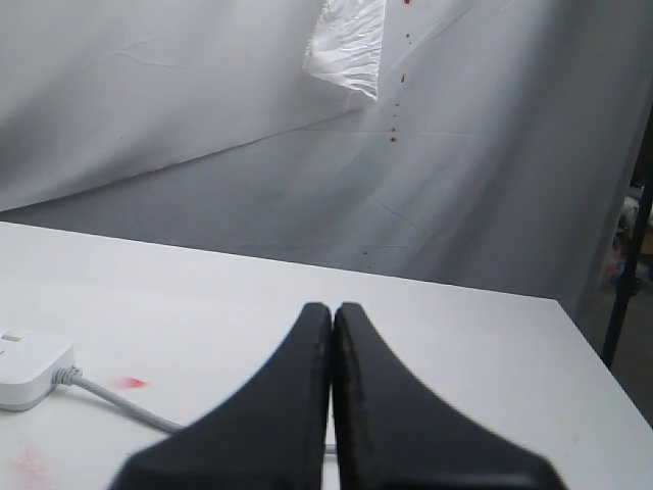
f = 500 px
the surface at (x=286, y=216) depth value = 41.5 in
the surface at (x=69, y=282) z-depth = 23.1 in
the surface at (x=431, y=55) depth value = 38.1 in
the surface at (x=383, y=343) z distance from camera = 3.8 in
